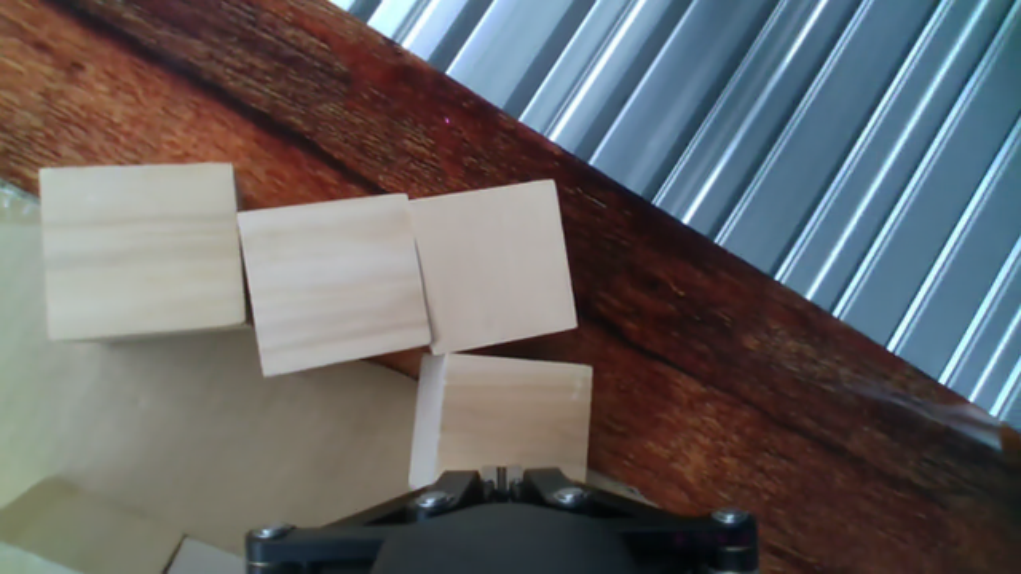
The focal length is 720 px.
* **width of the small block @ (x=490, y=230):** 56mm
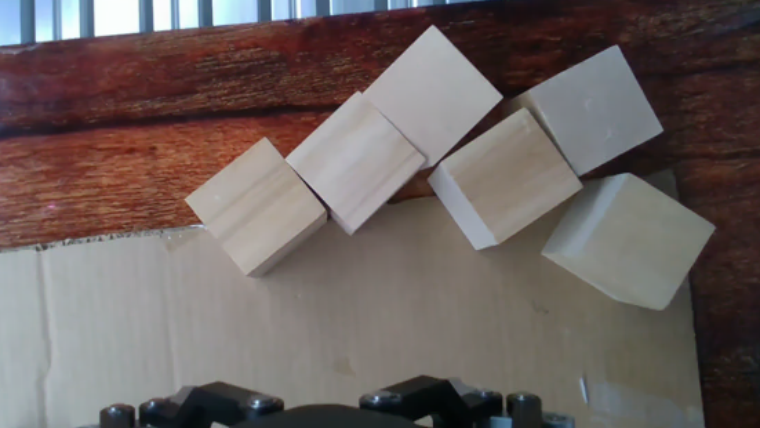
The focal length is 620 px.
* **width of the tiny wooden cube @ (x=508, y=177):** 76mm
